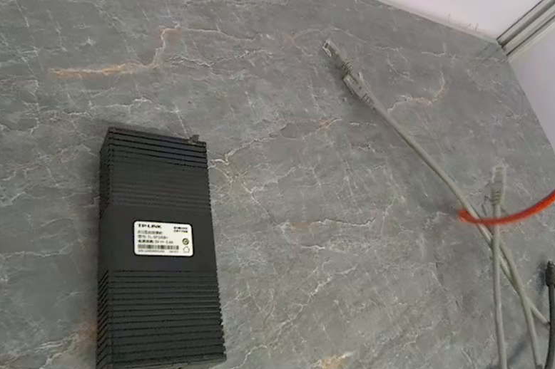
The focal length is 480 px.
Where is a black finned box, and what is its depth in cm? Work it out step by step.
Position in the image: (160, 327)
Opposite edges: (98, 253), (215, 253)
Apparent span = 215 − 98 = 117 px
True span ≈ 6.9 cm
Depth = focal length × true span ÷ apparent span = 480 × 6.9 ÷ 117 = 28.3 cm
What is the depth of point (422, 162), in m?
0.53
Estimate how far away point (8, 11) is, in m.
0.34
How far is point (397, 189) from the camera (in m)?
0.48
